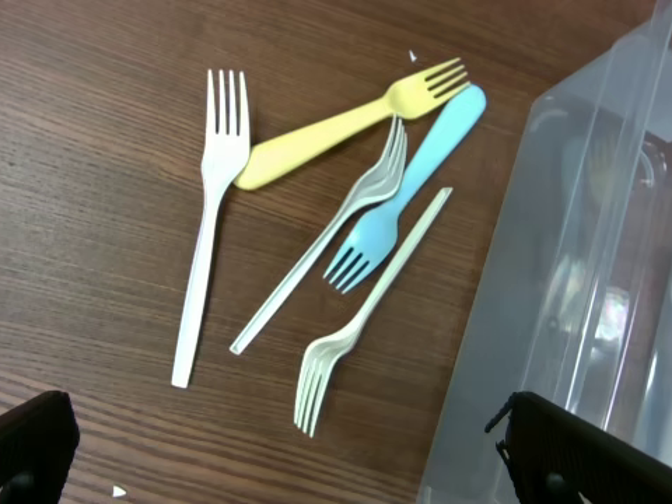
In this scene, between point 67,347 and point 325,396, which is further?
point 325,396

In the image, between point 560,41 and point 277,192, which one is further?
point 560,41

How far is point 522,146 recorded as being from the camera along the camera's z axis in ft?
1.013

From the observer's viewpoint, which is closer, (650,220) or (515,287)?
(515,287)

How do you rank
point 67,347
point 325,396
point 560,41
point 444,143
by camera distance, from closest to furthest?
1. point 67,347
2. point 325,396
3. point 444,143
4. point 560,41

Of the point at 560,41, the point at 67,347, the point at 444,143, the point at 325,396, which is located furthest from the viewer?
the point at 560,41

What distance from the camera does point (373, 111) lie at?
27.2cm

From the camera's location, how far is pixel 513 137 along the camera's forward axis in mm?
310

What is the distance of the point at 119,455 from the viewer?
0.223 m

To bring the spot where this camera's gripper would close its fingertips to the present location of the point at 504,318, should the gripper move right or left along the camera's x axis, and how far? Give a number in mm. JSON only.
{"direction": "right", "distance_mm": 103}

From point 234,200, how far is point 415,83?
13.4 centimetres

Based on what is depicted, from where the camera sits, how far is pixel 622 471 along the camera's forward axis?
67mm

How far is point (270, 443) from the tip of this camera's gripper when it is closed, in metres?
0.169

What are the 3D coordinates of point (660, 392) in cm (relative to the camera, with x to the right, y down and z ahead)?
(21.4, 9.4, 32.1)

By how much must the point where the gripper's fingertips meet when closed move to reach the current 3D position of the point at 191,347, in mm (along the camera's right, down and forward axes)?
(-68, 17, 142)

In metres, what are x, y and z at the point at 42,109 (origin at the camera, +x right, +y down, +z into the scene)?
(-0.157, -0.076, 0.228)

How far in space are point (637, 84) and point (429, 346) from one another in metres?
0.166

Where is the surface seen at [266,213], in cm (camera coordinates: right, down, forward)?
(-4.0, -2.2, 25.7)

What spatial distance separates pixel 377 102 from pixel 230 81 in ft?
0.286

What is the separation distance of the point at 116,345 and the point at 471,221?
0.722ft

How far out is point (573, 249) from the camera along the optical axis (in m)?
0.217

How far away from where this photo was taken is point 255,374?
0.810 feet

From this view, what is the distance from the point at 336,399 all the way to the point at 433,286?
89 millimetres

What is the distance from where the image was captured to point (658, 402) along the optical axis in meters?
0.320

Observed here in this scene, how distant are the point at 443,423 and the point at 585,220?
13.9cm

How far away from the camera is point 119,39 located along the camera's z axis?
243 millimetres

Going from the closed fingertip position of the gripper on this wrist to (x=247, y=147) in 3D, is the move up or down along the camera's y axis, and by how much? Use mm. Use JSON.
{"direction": "up", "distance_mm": 91}
